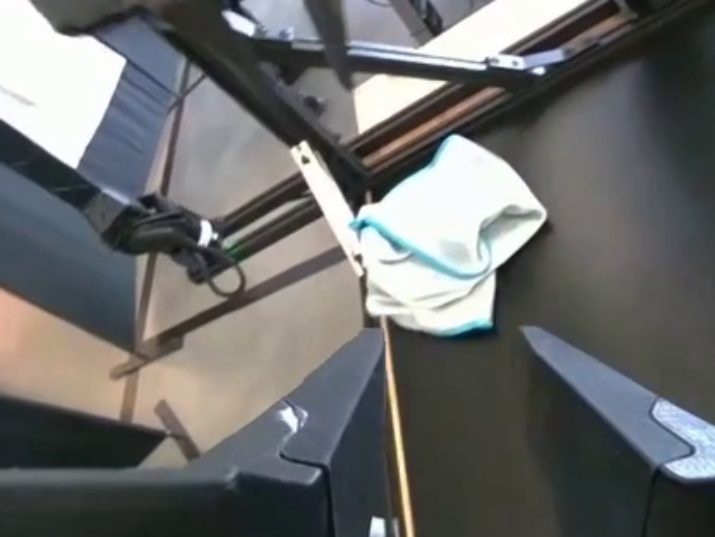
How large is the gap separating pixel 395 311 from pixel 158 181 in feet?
8.665

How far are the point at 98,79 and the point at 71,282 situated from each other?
1174 millimetres

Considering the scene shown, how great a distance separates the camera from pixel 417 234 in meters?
0.520

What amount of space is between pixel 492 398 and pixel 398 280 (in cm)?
13.9

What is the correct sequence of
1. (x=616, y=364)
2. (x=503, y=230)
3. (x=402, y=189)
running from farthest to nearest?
(x=402, y=189) > (x=503, y=230) > (x=616, y=364)

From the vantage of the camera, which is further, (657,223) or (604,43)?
(604,43)

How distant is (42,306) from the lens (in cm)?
219.6

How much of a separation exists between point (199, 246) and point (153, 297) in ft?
6.371

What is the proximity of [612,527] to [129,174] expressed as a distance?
10.148 ft

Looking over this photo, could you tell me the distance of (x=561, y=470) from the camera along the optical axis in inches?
3.27

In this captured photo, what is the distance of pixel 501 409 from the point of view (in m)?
0.440

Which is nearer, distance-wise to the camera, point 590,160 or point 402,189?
point 590,160

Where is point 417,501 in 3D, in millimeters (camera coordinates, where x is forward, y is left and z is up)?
(452, -50, -189)

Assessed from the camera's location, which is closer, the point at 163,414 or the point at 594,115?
the point at 594,115

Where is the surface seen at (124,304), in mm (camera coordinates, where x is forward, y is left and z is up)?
(2466, 979, -152)

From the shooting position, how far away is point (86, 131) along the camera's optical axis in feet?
9.257

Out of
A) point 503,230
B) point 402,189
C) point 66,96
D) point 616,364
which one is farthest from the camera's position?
point 66,96

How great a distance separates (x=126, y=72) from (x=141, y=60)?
14.3 centimetres

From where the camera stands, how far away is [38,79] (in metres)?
2.714

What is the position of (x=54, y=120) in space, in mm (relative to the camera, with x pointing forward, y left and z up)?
(2730, 1408, 690)

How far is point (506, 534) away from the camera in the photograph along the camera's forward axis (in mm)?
397

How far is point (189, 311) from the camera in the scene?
2.319 m

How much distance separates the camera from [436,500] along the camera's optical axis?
44.2cm
